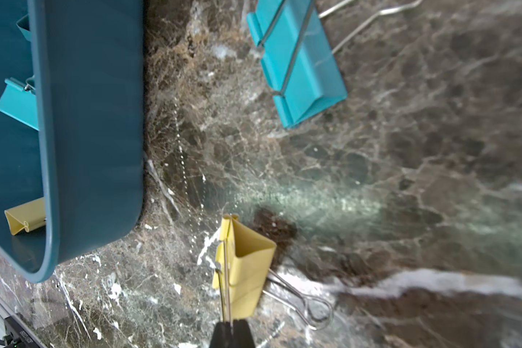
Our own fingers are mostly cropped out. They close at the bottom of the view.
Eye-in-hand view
Lateral offset, tool tip to the yellow binder clip seen at (245, 265)? The left/right gap between the gripper fingers and the yellow binder clip seen at (245, 265) measures 0.008 meters to the right.
How far forward until the jaws are level with the yellow binder clip seen at (245, 265)? Measured along the approach axis, the fingertips are short of the yellow binder clip seen at (245, 265) by 0.022 meters.
From what the wrist cam shows, up or down to be dead-on the yellow binder clip seen at (245, 265)? For pointing at the yellow binder clip seen at (245, 265), the required shift in the wrist image is up.
